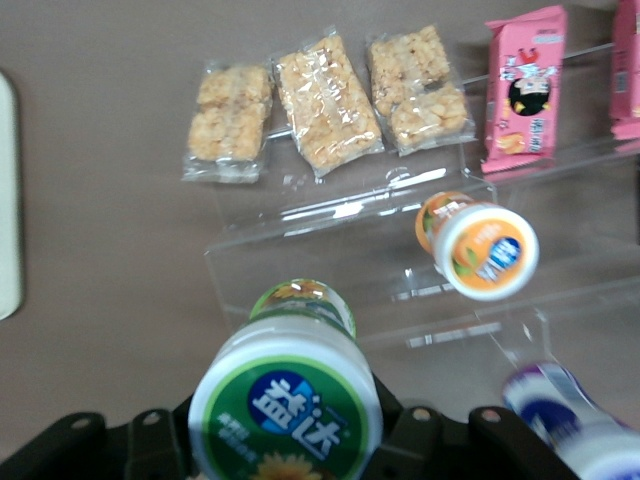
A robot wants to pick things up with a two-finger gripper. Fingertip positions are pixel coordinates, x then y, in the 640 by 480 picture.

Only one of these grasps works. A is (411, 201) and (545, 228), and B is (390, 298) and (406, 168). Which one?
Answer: A

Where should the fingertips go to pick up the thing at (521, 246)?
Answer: [[434, 289], [507, 192]]

